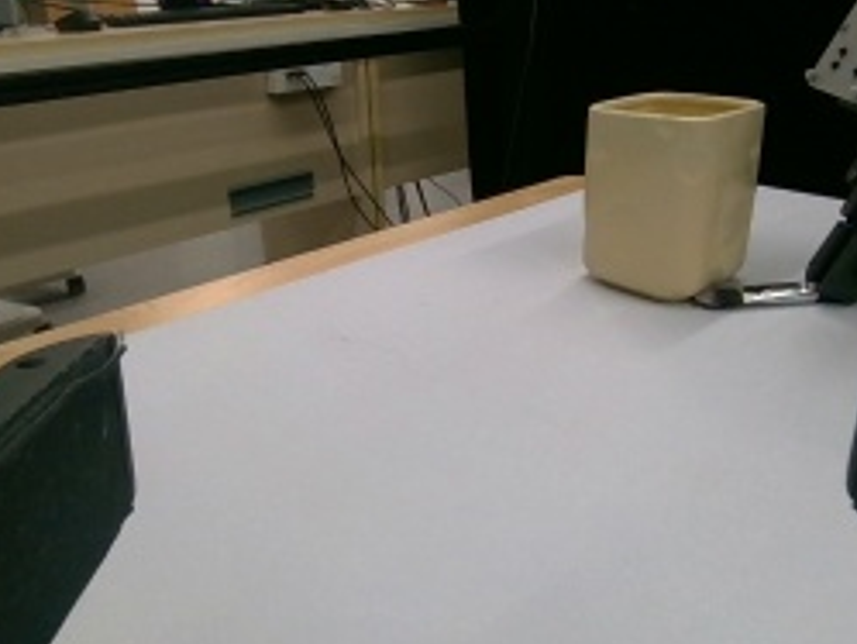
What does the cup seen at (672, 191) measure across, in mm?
98 millimeters
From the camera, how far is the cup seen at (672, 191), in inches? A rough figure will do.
16 inches
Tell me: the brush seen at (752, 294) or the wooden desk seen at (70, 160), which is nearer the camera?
the brush
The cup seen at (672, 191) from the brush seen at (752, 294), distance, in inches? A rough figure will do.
3 inches
